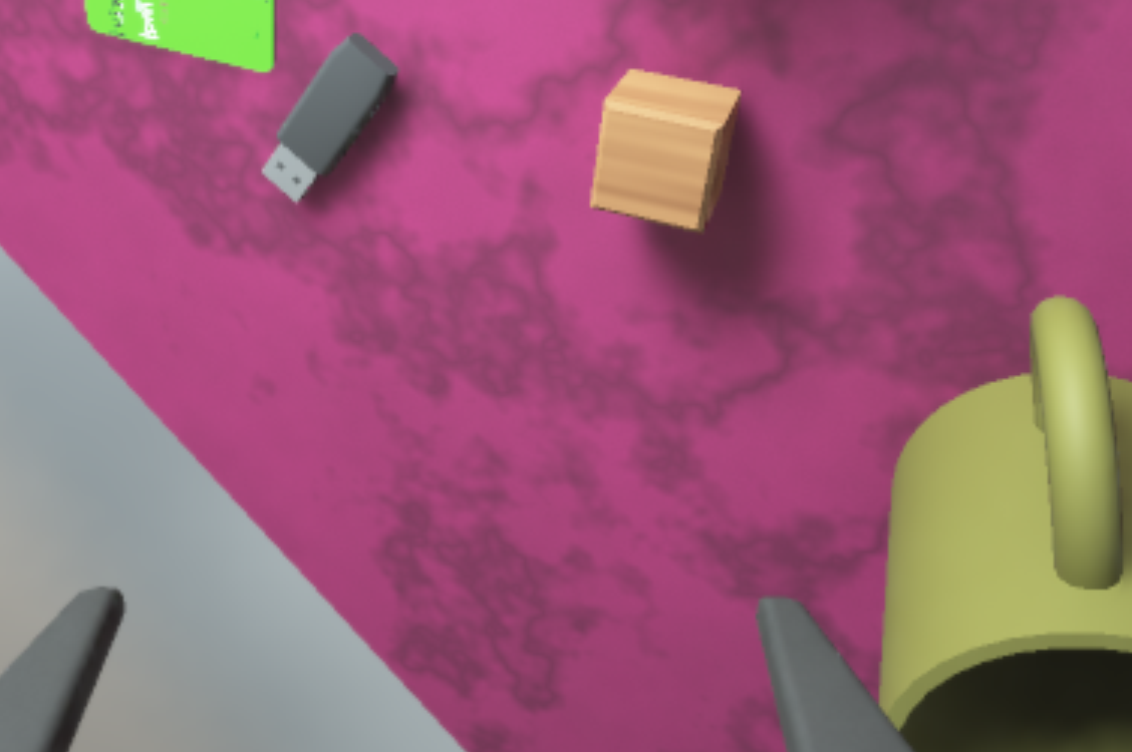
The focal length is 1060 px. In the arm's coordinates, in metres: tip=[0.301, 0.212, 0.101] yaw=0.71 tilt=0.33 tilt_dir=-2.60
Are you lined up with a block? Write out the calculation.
Block: pixel (663, 148)
Spot straight below the gripper: (662, 201)
Gap right in the picture ≈ 0.004 m
Gap up in the picture ≈ 0.023 m
Picture right, in the arm's axes = (cos(yaw), sin(yaw)) = (cos(0.71), sin(0.71)) = (0.758, 0.652)
Picture up, in the arm's axes = (-sin(yaw), cos(yaw)) = (-0.652, 0.758)
Move = gap right × picture right + gap up × picture up = 0.004 × (0.758, 0.652) + 0.023 × (-0.652, 0.758) = (-0.012, 0.020) m
Goal = tip + move = (0.301, 0.212) + (-0.012, 0.020) = (0.289, 0.232) m
Length of the move = √((-0.012)² + 0.020²) = 0.023 m
Lined up (within 0.02 m)? 0.023 ≥ 0.02, so no
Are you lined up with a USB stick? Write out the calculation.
USB stick: pixel (329, 115)
Spot straight below the gripper: (662, 201)
Gap right in the picture ≈ -0.079 m
Gap up in the picture ≈ 0.014 m
Picture right, in the arm's axes = (cos(yaw), sin(yaw)) = (cos(0.71), sin(0.71)) = (0.758, 0.652)
Picture up, in the arm's axes = (-sin(yaw), cos(yaw)) = (-0.652, 0.758)
Move = gap right × picture right + gap up × picture up = -0.079 × (0.758, 0.652) + 0.014 × (-0.652, 0.758) = (-0.069, -0.041) m
Goal = tip + move = (0.301, 0.212) + (-0.069, -0.041) = (0.232, 0.171) m
Length of the move = √((-0.069)² + (-0.041)²) = 0.080 m
Lined up (within 0.02 m)? 0.080 ≥ 0.02, so no
